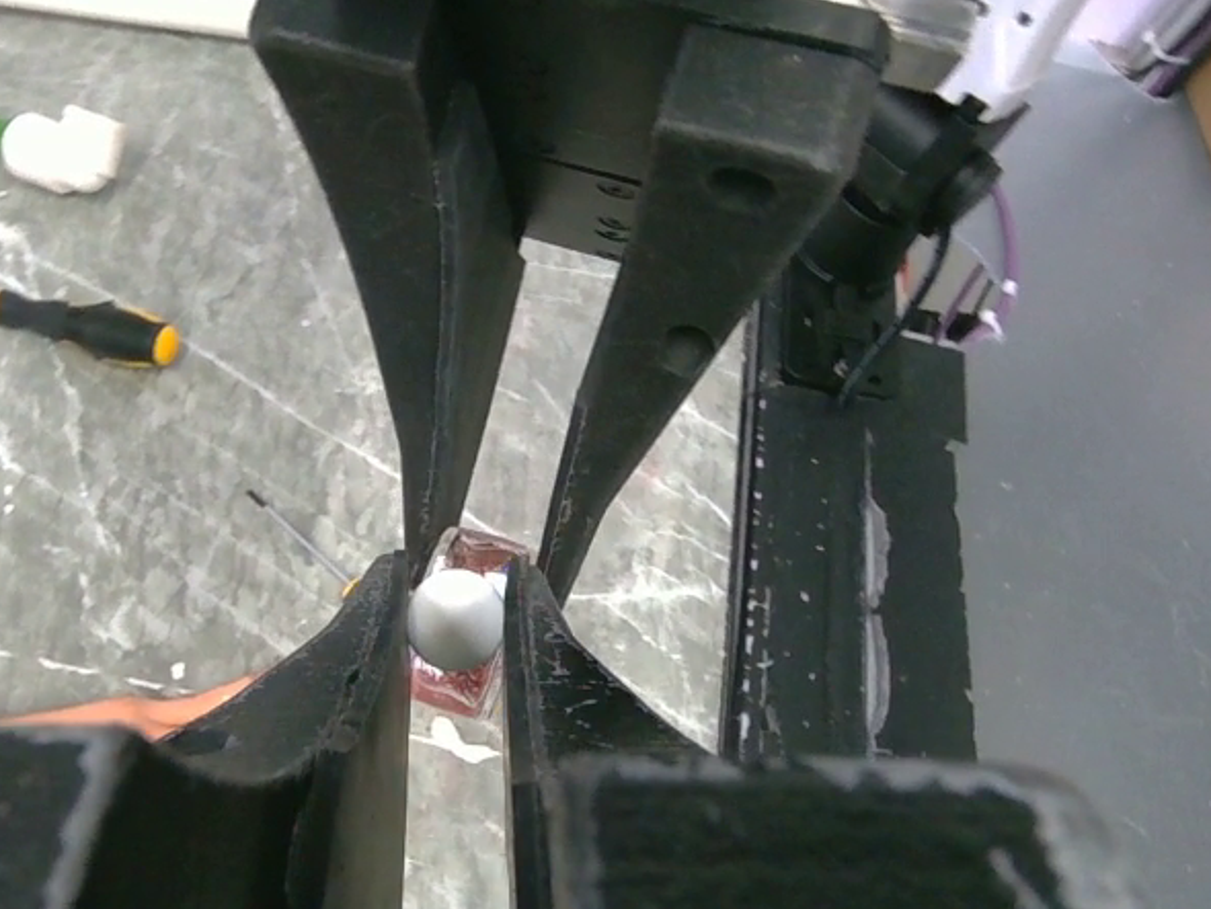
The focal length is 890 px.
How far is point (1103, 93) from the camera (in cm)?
66.3
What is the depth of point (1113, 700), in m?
0.447
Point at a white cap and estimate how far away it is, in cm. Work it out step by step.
Pixel: (56, 152)
Endpoints: (6, 129), (117, 166)
Size in pixels = sqrt((117 - 6)**2 + (166 - 129)**2) = 117 px
Physical size ~ 6.2 cm
Distance = focal length * physical size / size in pixels = 890 * 6.2 / 117 = 47.2 cm
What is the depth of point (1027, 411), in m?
0.523
